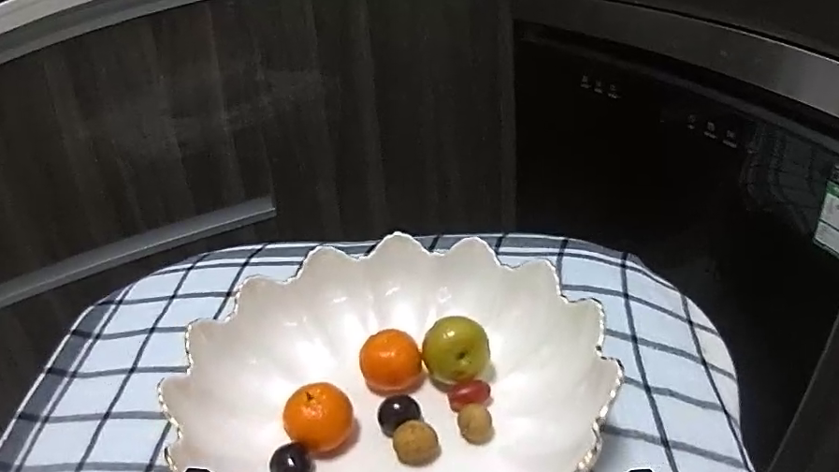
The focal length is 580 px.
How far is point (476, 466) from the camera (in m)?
0.345
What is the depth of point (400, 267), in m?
0.454
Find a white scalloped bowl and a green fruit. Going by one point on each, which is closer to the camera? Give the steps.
White scalloped bowl: at (287, 333), depth: about 43.2 cm
Green fruit: at (454, 350), depth: about 38.2 cm
Comparison: 38.2 < 43.2
Closer: green fruit
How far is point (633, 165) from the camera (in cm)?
67.3
